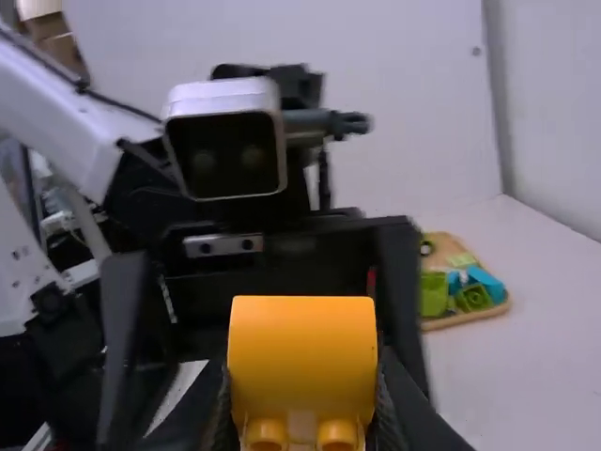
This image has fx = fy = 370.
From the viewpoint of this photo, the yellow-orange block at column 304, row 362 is 75 millimeters away.
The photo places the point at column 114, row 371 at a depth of 121 millimeters.
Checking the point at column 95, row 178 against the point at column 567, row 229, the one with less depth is the point at column 95, row 178.
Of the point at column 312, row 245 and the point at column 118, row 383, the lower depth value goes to the point at column 118, row 383.
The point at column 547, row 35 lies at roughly 589 millimeters from the camera.
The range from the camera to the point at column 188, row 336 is 182 millimeters.
